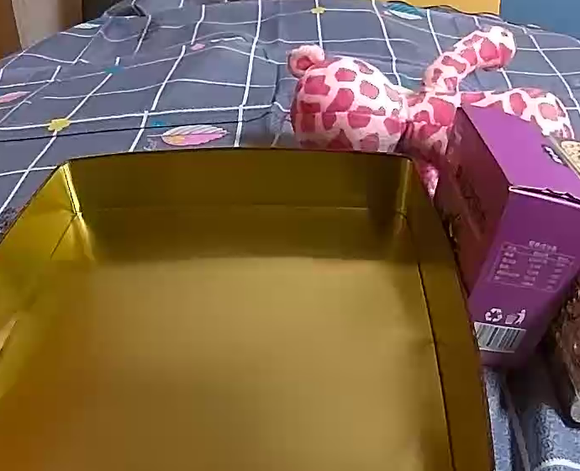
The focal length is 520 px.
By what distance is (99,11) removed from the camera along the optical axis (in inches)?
44.91

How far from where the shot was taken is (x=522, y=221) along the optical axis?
23.1 centimetres

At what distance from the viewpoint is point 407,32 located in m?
0.829

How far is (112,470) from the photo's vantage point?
22.5 centimetres

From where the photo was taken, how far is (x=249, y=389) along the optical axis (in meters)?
0.270

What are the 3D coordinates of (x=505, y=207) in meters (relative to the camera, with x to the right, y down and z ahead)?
(0.100, -0.017, 0.228)

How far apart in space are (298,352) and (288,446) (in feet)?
0.203

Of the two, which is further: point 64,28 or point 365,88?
point 64,28

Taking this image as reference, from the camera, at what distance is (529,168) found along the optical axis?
0.240m

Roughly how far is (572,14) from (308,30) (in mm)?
670

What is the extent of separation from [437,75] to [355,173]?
112 millimetres

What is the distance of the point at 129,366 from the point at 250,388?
7.3 cm

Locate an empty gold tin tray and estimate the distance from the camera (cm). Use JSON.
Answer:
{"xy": [208, 342], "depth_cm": 29.6}

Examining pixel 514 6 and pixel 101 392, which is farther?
pixel 514 6

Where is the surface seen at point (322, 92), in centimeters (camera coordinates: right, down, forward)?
(2.7, -11.2, 39.4)

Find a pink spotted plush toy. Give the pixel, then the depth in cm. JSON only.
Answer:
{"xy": [365, 104], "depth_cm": 38.7}

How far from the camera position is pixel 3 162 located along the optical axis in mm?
497

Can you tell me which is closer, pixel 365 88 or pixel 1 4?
pixel 365 88

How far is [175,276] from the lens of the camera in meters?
0.342
